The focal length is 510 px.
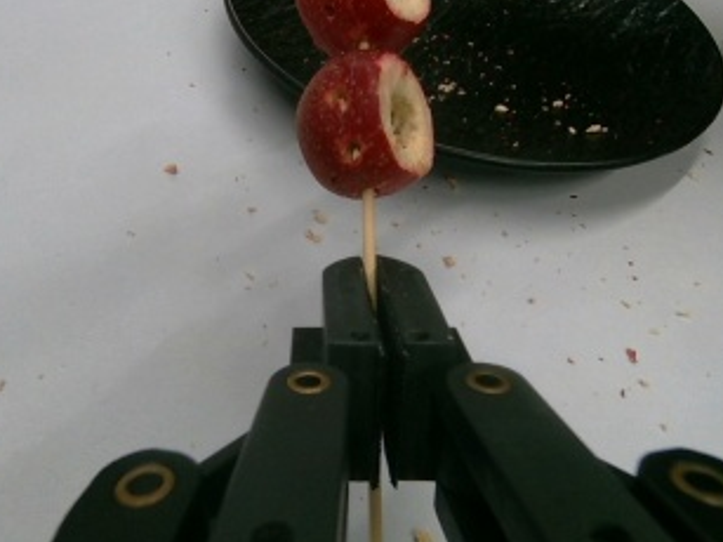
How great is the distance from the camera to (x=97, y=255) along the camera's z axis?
0.475 ft

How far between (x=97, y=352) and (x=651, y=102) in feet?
0.707

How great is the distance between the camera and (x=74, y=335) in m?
0.130

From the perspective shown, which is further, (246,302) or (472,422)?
(246,302)

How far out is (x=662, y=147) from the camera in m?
0.181

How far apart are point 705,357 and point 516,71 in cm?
12.9

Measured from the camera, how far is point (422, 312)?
85 mm

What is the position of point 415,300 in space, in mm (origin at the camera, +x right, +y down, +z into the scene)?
(9, 5, 88)

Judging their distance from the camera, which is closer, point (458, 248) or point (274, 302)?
point (274, 302)

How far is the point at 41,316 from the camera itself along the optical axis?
13.1 centimetres

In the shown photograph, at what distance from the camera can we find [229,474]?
6.5 cm

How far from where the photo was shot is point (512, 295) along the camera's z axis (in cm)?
16.1

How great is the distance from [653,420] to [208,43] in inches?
8.33

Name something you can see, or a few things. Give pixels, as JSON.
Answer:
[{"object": "thin wooden skewer", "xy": [366, 229]}]

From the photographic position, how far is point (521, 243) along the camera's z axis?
6.87 inches

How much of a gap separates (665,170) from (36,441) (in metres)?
0.231

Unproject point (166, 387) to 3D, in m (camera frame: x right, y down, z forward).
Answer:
(-0.050, 0.030, 0.126)
